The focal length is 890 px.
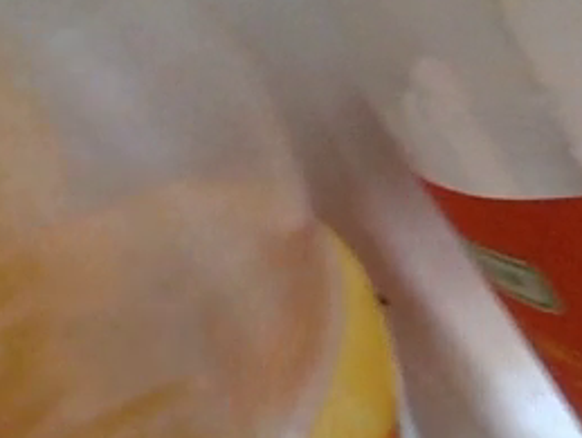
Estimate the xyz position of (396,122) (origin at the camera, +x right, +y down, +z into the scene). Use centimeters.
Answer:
(1.3, -1.2, 11.6)

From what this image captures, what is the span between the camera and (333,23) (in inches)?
4.22

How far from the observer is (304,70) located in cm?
10.8

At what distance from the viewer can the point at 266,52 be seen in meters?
0.105

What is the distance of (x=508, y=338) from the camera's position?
13.4 centimetres

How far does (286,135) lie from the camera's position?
4.30 inches

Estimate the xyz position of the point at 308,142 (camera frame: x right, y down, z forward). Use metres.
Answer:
(0.002, -0.009, 0.111)

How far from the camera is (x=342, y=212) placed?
0.116m

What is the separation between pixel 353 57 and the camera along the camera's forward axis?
0.110m

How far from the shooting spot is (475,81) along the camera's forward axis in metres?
0.119

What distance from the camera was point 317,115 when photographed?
11.0 centimetres
